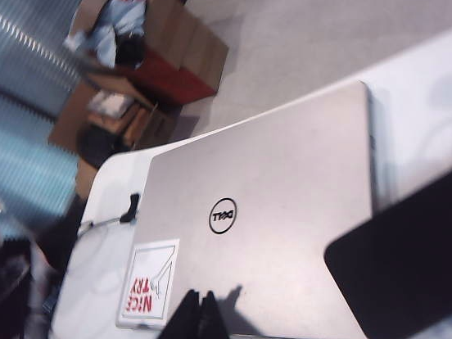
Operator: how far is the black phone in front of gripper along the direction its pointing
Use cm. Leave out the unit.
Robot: 11.9
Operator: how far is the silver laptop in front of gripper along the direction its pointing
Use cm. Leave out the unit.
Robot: 24.5
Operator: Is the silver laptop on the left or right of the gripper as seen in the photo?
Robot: right
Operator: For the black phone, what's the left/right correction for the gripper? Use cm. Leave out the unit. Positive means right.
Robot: 12.7
